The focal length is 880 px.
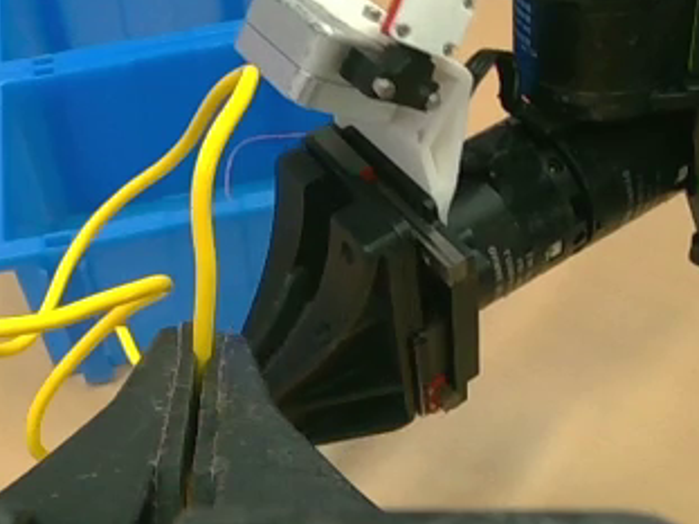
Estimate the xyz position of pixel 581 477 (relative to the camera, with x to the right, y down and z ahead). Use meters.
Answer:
(0.111, 0.105, 0.447)

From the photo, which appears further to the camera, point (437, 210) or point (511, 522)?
point (437, 210)

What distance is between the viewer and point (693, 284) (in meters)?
0.535

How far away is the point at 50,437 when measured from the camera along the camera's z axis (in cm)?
45.0

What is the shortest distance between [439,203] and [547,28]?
0.064 metres

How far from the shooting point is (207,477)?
0.275 ft

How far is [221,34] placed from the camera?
0.510 metres

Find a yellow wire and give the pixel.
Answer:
(201, 183)

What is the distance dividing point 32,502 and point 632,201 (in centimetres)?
28.2

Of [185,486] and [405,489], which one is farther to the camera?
[405,489]

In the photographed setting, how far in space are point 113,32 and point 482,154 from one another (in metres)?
0.416

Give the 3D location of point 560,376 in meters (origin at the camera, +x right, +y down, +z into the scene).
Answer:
(0.111, 0.061, 0.488)

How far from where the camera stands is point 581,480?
447 millimetres

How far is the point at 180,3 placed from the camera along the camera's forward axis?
0.638 m

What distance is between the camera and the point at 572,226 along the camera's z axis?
313mm

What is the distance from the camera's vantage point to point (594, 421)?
0.469 metres

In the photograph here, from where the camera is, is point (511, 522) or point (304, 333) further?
point (304, 333)

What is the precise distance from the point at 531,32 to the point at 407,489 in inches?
9.47
